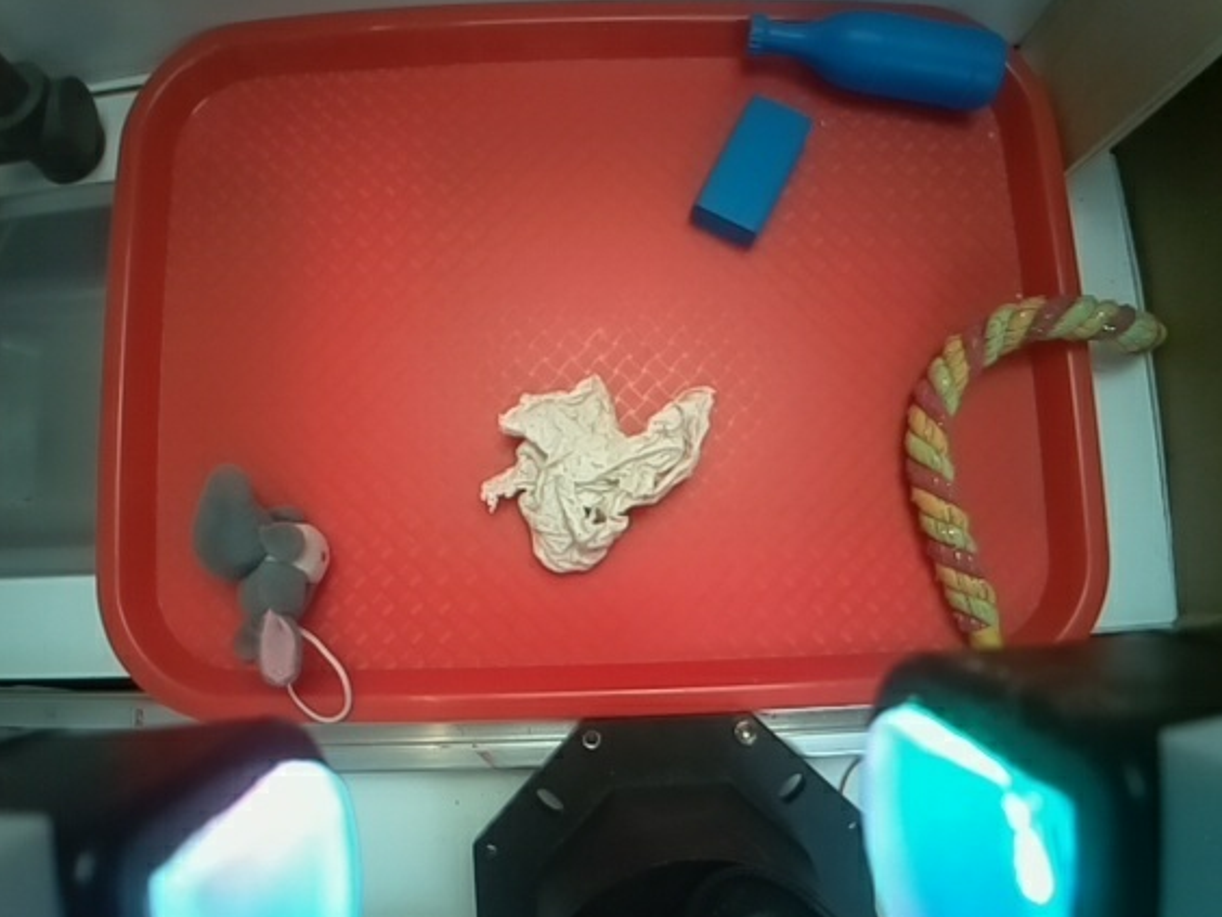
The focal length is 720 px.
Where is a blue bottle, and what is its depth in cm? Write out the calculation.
Pixel: (885, 55)
Edge pixels: (747, 32), (1004, 75)
Apparent size = sqrt((1004 - 747)^2 + (75 - 32)^2) = 261 px
True size ≈ 11.2 cm
Depth = focal length * true size / apparent size = 720 * 11.2 / 261 = 30.9 cm
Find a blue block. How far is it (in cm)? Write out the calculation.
Pixel: (752, 170)
Edge pixels: (720, 154), (784, 186)
Apparent size = sqrt((784 - 720)^2 + (186 - 154)^2) = 72 px
True size ≈ 3.0 cm
Depth = focal length * true size / apparent size = 720 * 3.0 / 72 = 30.0 cm
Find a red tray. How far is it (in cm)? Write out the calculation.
Pixel: (393, 196)
Edge pixels: (105, 360), (928, 360)
Apparent size = 928 - 105 = 823 px
True size ≈ 35.0 cm
Depth = focal length * true size / apparent size = 720 * 35.0 / 823 = 30.6 cm
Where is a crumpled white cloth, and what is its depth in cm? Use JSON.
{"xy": [594, 471], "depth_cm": 27.5}
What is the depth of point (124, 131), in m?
0.296
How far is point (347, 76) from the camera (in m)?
0.309
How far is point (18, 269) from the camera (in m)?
0.302
